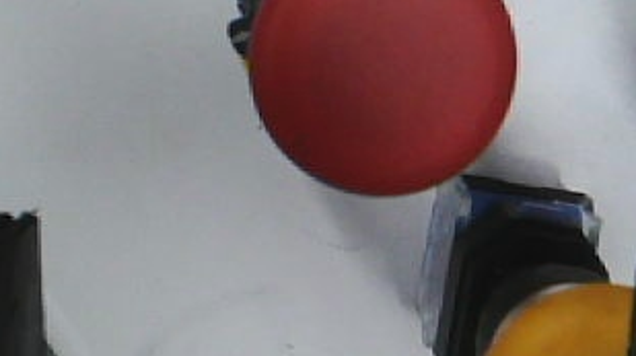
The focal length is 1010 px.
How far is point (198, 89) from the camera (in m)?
0.214
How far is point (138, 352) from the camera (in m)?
0.219
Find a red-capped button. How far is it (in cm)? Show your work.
Location: (381, 54)
Edge pixels: (263, 121), (501, 2)
Span in pixels = √((501 - 263)² + (121 - 2)²) = 266 px
Real span ≈ 3.8 cm
Distance from the camera = focal length · real span / span in pixels = 1010 · 3.8 / 266 = 14.4 cm
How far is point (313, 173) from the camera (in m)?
0.144
